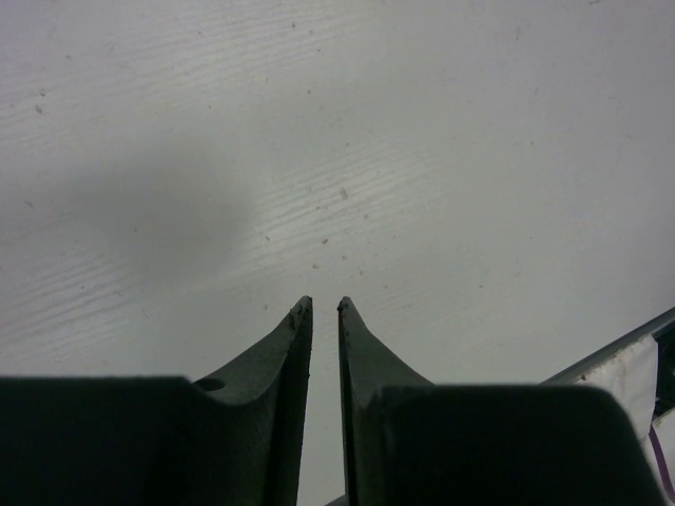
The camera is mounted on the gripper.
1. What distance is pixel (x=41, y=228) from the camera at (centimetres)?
Pixel (x=41, y=228) sits about 18.1 cm away.
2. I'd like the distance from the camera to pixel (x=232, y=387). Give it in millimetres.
Approximately 72 mm.
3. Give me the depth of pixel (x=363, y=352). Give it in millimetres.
Maybe 96 mm.
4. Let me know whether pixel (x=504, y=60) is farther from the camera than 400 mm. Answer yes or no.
no
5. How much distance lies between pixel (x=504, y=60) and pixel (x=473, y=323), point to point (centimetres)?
About 17.3 cm apart.
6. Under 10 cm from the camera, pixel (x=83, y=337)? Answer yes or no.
no
